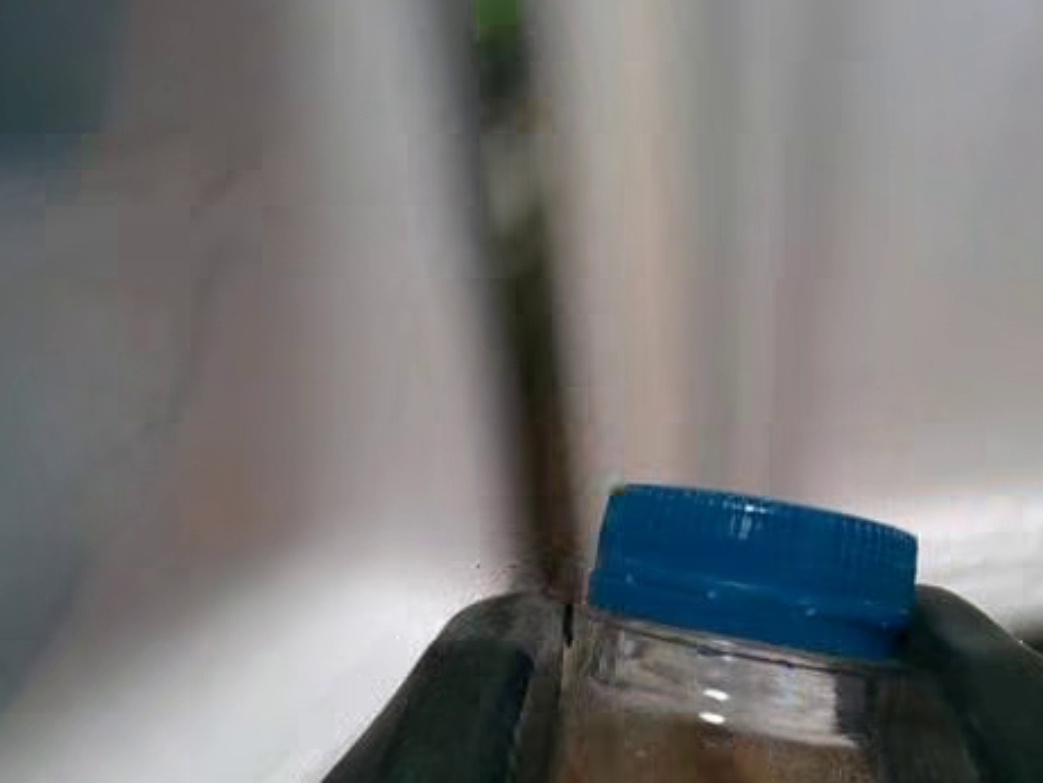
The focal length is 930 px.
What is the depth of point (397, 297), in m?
0.36
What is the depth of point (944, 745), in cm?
7.8
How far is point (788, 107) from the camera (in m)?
0.32
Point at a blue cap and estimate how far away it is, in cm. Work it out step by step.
Position in the image: (747, 566)
Edges: (600, 541), (911, 597)
Span in the image = √((911 - 600)² + (597 - 541)²) = 316 px
Actual span ≈ 3.1 cm
Distance from the camera = focal length × actual span / span in the image = 930 × 3.1 / 316 = 9.1 cm
